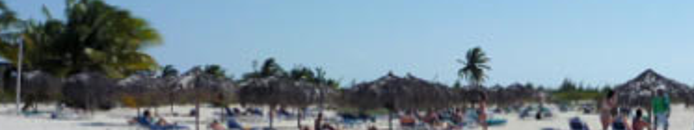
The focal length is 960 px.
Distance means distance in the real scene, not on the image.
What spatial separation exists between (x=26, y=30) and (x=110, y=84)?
782cm

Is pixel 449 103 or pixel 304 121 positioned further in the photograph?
pixel 304 121

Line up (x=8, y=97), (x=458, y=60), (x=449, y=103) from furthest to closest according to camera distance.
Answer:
1. (x=8, y=97)
2. (x=449, y=103)
3. (x=458, y=60)

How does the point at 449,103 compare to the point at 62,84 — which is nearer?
the point at 449,103

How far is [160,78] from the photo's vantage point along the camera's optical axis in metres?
23.9

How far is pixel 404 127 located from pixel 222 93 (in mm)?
6461

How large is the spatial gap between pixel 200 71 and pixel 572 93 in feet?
110

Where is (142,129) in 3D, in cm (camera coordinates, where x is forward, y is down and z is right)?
(1781, 114, -359)

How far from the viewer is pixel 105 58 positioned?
31759mm

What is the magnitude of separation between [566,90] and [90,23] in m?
24.6

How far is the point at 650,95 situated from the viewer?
15958 millimetres

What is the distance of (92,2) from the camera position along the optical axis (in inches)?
1297

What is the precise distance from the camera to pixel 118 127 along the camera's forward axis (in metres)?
19.1

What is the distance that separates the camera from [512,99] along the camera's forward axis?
121ft

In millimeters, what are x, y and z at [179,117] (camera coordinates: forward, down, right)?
(27350, 1459, -4528)

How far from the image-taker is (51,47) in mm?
32338

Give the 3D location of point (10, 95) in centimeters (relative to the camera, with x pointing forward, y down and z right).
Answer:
(3533, 107, -1154)

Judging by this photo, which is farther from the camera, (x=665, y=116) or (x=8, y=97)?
(x=8, y=97)

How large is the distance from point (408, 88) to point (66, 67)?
18.1m

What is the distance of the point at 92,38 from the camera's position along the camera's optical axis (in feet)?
105

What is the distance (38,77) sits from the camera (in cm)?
2838

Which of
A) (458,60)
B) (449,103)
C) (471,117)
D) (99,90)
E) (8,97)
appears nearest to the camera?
(458,60)

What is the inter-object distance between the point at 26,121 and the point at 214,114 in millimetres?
8838
